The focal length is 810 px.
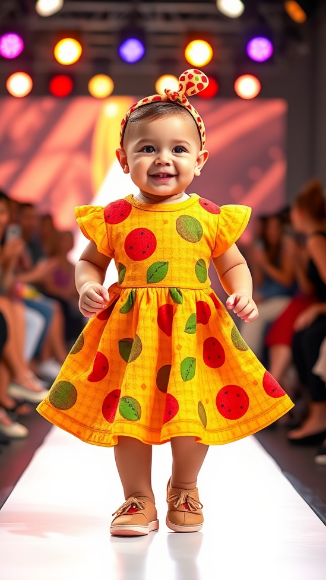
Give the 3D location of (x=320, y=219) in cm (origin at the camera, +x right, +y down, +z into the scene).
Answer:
(78, -35, 397)

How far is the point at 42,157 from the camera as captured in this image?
824cm

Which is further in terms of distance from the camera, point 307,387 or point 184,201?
point 307,387

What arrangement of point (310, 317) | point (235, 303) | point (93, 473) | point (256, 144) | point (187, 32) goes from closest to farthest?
1. point (235, 303)
2. point (93, 473)
3. point (310, 317)
4. point (187, 32)
5. point (256, 144)

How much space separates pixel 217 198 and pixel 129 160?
629 cm

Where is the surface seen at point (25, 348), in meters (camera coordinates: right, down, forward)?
(-0.89, 0.38, 5.20)

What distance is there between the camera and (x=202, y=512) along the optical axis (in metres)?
2.20

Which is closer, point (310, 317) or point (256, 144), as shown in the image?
point (310, 317)

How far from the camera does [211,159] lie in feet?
27.1

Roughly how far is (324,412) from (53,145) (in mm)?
5297

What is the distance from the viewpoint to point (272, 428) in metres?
4.04

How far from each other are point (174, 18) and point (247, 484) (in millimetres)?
5279

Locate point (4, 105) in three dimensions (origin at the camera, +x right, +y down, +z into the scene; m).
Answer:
(-1.61, -1.88, 8.20)

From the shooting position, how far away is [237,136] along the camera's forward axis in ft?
27.1

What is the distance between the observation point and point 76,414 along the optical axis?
6.52 ft

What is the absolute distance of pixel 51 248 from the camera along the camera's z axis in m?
6.44

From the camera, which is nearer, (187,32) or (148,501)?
(148,501)

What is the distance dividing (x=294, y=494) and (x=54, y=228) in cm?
435

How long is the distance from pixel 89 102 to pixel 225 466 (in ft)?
19.4

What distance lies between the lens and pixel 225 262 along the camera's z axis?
2131 millimetres

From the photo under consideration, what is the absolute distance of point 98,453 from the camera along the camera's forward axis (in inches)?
124

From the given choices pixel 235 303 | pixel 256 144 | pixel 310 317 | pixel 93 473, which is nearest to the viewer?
pixel 235 303

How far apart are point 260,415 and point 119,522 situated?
0.43 m
